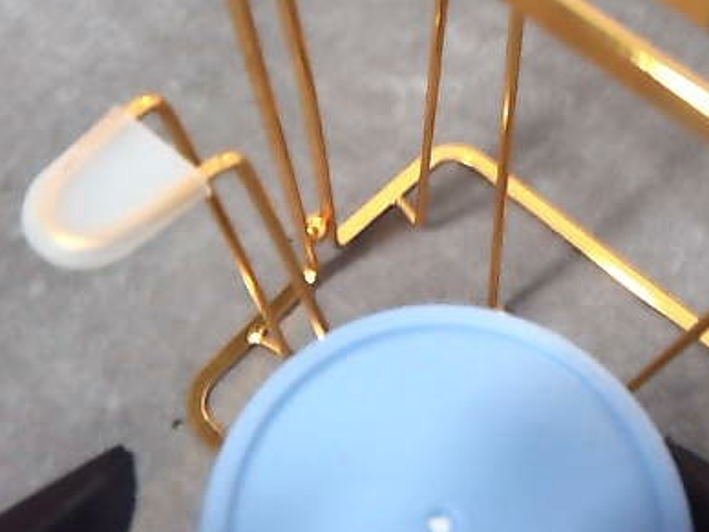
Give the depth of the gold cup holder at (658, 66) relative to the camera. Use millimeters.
About 86 mm.

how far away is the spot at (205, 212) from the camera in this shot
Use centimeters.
About 28.4 cm.

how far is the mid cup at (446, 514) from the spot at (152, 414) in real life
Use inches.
About 7.0 in.

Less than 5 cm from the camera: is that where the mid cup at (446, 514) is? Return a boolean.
False

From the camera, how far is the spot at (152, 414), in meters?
About 0.256 m.

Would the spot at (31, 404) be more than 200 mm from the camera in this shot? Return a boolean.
True

